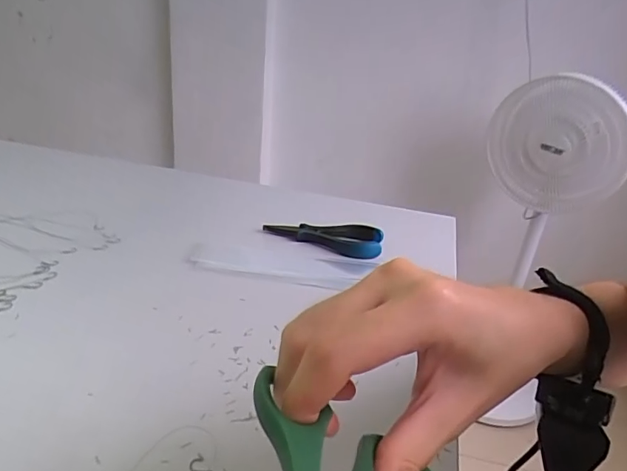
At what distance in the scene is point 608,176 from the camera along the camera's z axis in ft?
3.27

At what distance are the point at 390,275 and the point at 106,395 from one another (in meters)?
0.20

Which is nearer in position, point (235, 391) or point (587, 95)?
point (235, 391)

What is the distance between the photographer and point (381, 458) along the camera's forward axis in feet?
0.53

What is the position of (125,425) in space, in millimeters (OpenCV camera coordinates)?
(-103, 104, 263)

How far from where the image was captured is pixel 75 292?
1.217 feet

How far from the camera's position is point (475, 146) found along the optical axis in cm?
107.5

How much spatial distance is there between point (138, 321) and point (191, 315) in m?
0.04

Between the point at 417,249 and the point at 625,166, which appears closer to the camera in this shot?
the point at 417,249

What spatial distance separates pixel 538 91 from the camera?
110.9 cm

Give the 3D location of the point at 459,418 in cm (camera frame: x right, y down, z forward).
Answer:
(5.4, 6.8, 17.6)

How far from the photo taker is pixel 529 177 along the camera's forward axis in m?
1.19

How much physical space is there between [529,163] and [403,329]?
1.15 meters

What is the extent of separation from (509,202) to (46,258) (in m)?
1.09

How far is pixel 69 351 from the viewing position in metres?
0.31

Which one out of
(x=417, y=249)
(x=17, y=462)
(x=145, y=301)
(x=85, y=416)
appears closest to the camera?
(x=17, y=462)

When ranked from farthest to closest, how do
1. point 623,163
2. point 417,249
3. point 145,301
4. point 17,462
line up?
point 623,163 > point 417,249 > point 145,301 > point 17,462

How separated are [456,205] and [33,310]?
3.247ft

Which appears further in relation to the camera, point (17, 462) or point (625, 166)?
point (625, 166)

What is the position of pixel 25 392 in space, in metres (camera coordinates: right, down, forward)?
(-0.165, 0.090, 0.278)

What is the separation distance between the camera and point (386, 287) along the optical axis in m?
0.17

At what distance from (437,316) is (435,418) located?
0.04 meters

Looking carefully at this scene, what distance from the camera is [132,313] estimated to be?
355 millimetres
